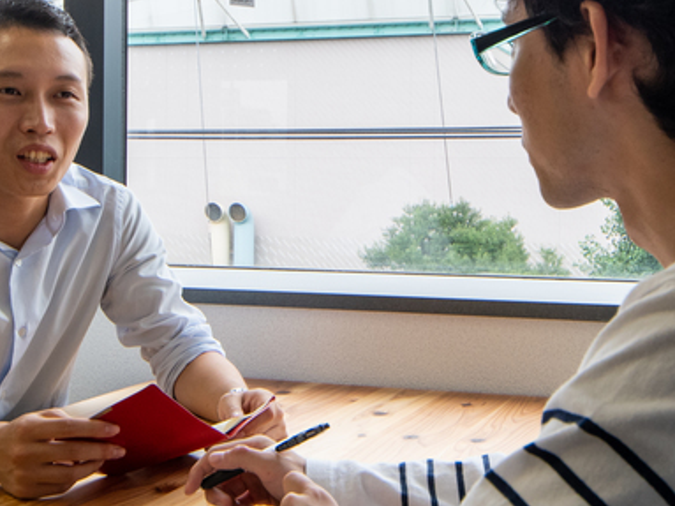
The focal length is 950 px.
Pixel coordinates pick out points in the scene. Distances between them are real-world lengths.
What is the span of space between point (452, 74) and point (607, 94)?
166cm

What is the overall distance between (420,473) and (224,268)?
4.97 feet

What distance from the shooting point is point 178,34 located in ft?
8.67

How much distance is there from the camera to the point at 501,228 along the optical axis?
2.34m

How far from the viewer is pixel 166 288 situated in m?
1.97

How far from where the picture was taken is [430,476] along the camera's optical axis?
1.15m

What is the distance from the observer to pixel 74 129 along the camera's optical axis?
5.91 ft

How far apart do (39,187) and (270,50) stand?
38.0 inches

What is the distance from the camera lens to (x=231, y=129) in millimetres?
2602

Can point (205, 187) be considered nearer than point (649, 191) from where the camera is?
No

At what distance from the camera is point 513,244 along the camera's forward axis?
91.7 inches

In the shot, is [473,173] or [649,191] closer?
[649,191]

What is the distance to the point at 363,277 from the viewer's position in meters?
2.37

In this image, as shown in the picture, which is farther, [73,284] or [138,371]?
[138,371]

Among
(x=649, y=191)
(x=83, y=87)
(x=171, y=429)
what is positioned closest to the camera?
(x=649, y=191)

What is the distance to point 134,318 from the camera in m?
1.98

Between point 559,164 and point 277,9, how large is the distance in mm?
1861

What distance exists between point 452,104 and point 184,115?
76 centimetres

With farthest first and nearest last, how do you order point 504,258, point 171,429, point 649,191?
point 504,258
point 171,429
point 649,191

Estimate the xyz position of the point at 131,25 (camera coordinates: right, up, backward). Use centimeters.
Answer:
(-57, 63, -268)

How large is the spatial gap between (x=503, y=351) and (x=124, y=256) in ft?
2.64

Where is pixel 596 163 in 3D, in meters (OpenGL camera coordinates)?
(0.22, 0.08, -0.80)

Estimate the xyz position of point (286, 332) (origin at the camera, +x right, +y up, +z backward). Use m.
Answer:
(-0.11, -0.18, -2.18)
